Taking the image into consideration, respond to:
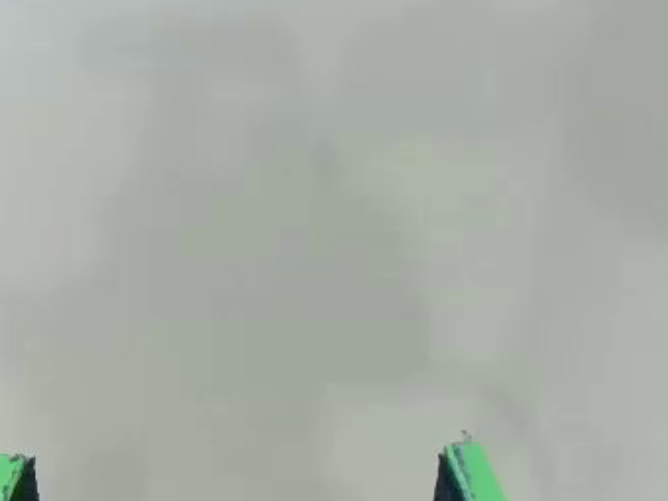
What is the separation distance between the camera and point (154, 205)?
0.260m

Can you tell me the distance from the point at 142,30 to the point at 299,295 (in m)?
0.124

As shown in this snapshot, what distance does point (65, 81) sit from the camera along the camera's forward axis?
0.875 ft

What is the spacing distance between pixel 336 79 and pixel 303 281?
0.078 meters

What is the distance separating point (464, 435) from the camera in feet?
0.818

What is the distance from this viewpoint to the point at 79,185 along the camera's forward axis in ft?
0.855

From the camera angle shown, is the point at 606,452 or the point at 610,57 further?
the point at 610,57

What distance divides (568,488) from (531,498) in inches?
0.59

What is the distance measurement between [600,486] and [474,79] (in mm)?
161

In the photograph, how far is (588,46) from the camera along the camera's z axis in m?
0.272

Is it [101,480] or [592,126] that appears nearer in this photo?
[101,480]

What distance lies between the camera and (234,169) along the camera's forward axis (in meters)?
0.262

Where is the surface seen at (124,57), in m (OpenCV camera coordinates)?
(-0.082, -0.077, 0.268)

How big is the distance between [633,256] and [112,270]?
198mm

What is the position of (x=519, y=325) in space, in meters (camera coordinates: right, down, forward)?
(0.069, 0.027, 0.255)

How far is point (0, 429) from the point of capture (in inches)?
9.69

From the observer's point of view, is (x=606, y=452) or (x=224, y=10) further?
(x=224, y=10)

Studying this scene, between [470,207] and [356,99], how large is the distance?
59 mm

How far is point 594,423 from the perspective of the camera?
0.821ft

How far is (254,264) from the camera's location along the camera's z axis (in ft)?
0.843

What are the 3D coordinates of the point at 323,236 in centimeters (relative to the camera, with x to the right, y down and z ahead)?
(-0.4, -0.5, 25.9)
